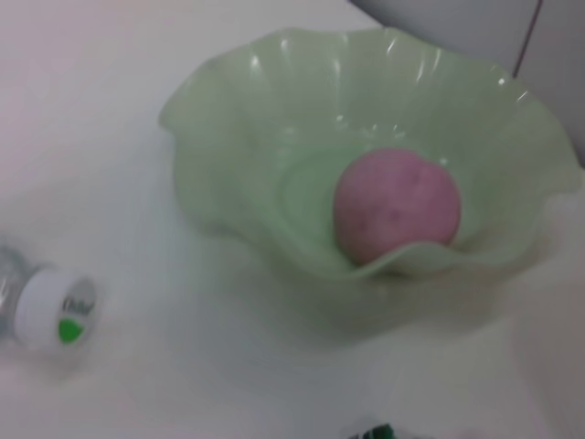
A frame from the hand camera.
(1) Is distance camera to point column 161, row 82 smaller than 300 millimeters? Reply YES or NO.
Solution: NO
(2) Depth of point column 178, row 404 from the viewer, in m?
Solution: 0.233 meters
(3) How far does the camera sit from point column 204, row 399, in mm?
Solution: 235 millimeters
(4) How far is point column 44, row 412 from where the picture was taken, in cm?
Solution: 22.8 centimeters
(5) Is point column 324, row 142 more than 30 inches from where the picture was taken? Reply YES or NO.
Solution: NO
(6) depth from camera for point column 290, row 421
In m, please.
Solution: 0.230 meters
